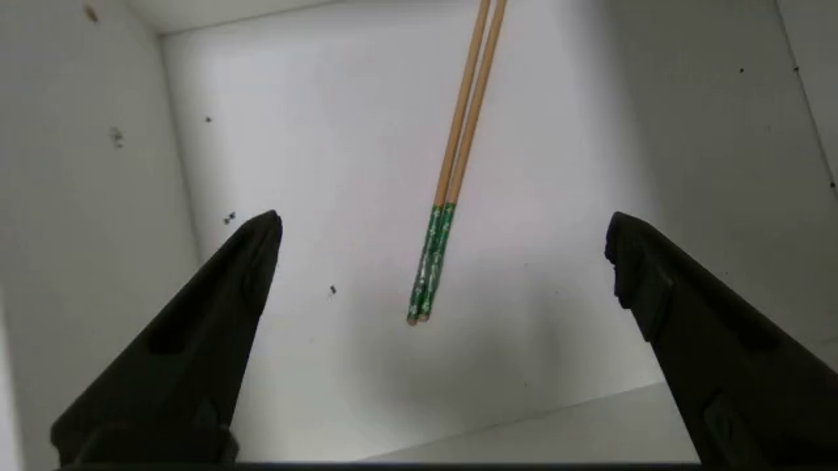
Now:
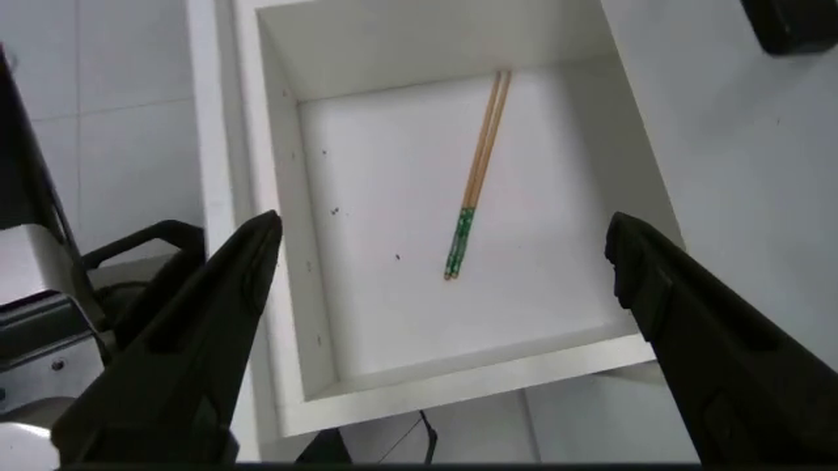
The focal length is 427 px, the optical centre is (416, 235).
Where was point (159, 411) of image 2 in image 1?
on the gripper
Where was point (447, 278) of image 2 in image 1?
[411, 322]
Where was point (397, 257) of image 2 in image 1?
[332, 290]
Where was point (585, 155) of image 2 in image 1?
[632, 111]
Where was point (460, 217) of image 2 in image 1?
[431, 223]
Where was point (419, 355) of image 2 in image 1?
[372, 443]
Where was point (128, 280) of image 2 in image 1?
out of view
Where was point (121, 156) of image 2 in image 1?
out of view
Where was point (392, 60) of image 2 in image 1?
out of view
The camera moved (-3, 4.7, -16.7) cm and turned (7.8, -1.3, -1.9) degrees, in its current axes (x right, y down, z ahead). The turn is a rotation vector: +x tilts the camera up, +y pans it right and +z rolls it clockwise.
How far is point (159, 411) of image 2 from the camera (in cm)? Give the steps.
Match in image 1: it moves with the camera, so can't triangulate
Estimated depth: about 6.5 cm
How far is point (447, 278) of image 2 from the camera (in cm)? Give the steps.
Match in image 1: (411, 322)
Lens distortion: small
Corrected for the turn = (411, 322) rotated by (-7.8, 1.3, 1.9) degrees = (417, 385)
Parallax in y = 385 - 278 = 107 px
Pixels from centre = 385 - 235 = 150 px
Depth = (focal length * move down - pixels from centre * move ahead) / parallax = (427 * 4.7 - 150 * (-16.7)) / 107 = (2006.9 - (-2505)) / 107 = 4511.9 / 107 = 42.2 cm
